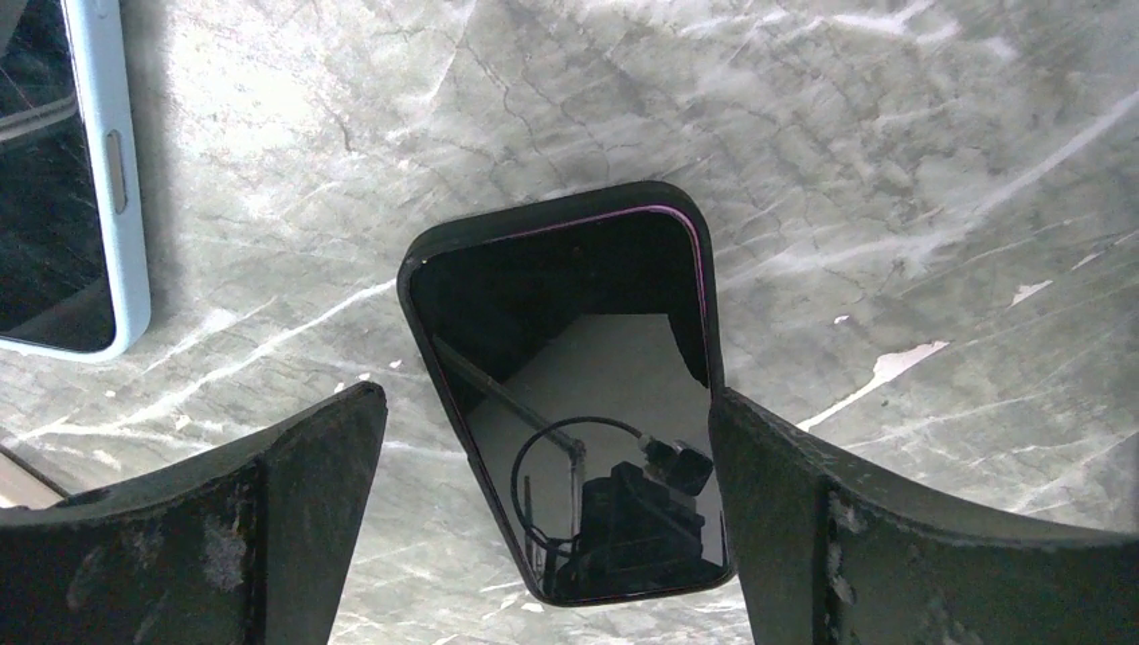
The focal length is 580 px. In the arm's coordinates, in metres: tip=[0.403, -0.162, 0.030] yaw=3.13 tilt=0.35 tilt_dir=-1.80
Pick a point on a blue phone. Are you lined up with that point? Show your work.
Blue phone: at (73, 247)
Going straight down, the gripper lands at: (543, 375)
Gap right in the picture ≈ -0.105 m
Gap up in the picture ≈ 0.039 m
Picture right, in the arm's axes = (cos(yaw), sin(yaw)) = (cos(3.13), sin(3.13)) = (-1.000, 0.012)
Picture up, in the arm's axes = (-sin(yaw), cos(yaw)) = (-0.012, -1.000)
Move = gap right · picture right + gap up · picture up = -0.105 · (-1.000, 0.012) + 0.039 · (-0.012, -1.000) = (0.105, -0.040) m
Target = tip + move = (0.403, -0.162) + (0.105, -0.040) = (0.508, -0.202) m
Distance to move = √(0.105² + (-0.040)²) = 0.112 m
Lined up (within 0.02 m)? 0.112 ≥ 0.02, so no
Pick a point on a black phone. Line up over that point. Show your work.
Black phone: at (559, 289)
Going straight down, the gripper lands at: (543, 375)
Gap right in the picture ≈ 0.005 m
Gap up in the picture ≈ 0.026 m
Picture right, in the arm's axes = (cos(yaw), sin(yaw)) = (cos(3.13), sin(3.13)) = (-1.000, 0.012)
Picture up, in the arm's axes = (-sin(yaw), cos(yaw)) = (-0.012, -1.000)
Move = gap right · picture right + gap up · picture up = 0.005 · (-1.000, 0.012) + 0.026 · (-0.012, -1.000) = (-0.005, -0.026) m
Target = tip + move = (0.403, -0.162) + (-0.005, -0.026) = (0.398, -0.188) m
Distance to move = √((-0.005)² + (-0.026)²) = 0.026 m
Already lined up (within 0.02 m)? 0.026 ≥ 0.02, so no
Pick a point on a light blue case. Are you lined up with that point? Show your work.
Light blue case: at (89, 47)
Going straight down, the gripper lands at: (543, 375)
Gap right in the picture ≈ -0.084 m
Gap up in the picture ≈ 0.080 m
Picture right, in the arm's axes = (cos(yaw), sin(yaw)) = (cos(3.13), sin(3.13)) = (-1.000, 0.012)
Picture up, in the arm's axes = (-sin(yaw), cos(yaw)) = (-0.012, -1.000)
Move = gap right · picture right + gap up · picture up = -0.084 · (-1.000, 0.012) + 0.080 · (-0.012, -1.000) = (0.083, -0.081) m
Target = tip + move = (0.403, -0.162) + (0.083, -0.081) = (0.486, -0.243) m
Distance to move = √(0.083² + (-0.081)²) = 0.116 m
Lined up (within 0.02 m)? 0.116 ≥ 0.02, so no
